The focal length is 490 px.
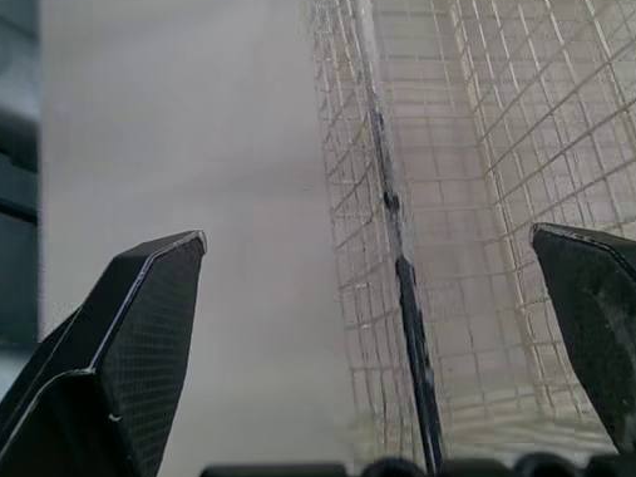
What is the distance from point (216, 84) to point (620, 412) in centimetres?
18.2

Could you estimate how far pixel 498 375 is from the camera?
19.0cm

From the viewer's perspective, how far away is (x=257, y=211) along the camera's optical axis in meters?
0.192

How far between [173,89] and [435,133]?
0.369 ft

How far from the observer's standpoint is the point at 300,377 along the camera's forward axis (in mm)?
177

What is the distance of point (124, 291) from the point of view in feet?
0.230

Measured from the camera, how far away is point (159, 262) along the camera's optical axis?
0.078 m

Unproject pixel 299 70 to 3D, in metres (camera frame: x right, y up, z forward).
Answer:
(-0.008, 0.073, 0.210)

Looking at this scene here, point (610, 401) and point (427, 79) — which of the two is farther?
point (427, 79)

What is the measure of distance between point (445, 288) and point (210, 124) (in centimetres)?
11.5

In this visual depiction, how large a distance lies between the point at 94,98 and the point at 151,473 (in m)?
0.165

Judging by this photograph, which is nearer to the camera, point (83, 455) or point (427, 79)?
point (83, 455)

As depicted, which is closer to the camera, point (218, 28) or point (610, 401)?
point (610, 401)

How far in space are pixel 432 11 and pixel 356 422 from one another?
7.30 inches

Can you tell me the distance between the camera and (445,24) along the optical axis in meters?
0.227

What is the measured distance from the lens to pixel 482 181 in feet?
0.688

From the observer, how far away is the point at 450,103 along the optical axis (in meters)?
0.217

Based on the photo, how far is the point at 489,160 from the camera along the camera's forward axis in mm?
212

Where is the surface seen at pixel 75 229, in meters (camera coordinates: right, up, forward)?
(-0.088, 0.004, 0.181)

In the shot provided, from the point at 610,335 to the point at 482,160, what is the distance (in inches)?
5.88

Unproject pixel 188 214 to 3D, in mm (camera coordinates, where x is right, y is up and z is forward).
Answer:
(-49, 9, 188)
